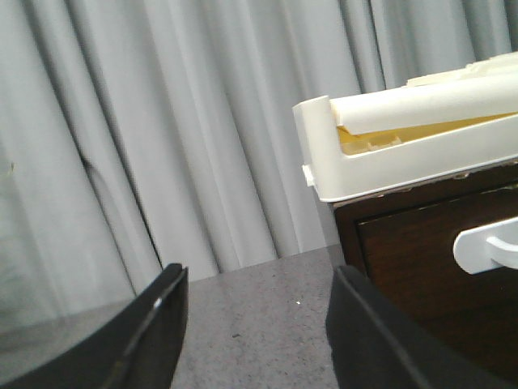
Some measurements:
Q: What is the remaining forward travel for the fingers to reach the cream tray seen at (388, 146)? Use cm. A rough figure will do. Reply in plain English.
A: The fingertips would draw level with the cream tray seen at (388, 146) after a forward move of 17 centimeters.
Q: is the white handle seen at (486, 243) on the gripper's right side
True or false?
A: true
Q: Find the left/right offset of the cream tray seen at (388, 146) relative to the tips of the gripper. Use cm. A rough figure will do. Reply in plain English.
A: The lateral shift required before the jaws line up with the cream tray seen at (388, 146) is 9 centimeters to the right.
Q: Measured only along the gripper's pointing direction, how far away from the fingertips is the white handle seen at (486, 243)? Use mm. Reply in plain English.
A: The forward distance from the fingertips along the gripper's axis to the white handle seen at (486, 243) is 128 millimeters.
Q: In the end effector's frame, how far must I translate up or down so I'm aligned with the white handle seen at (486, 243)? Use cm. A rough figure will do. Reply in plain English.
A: The up/down move of the end effector in its own frame that lines it up with the white handle seen at (486, 243) is 6 centimeters down.
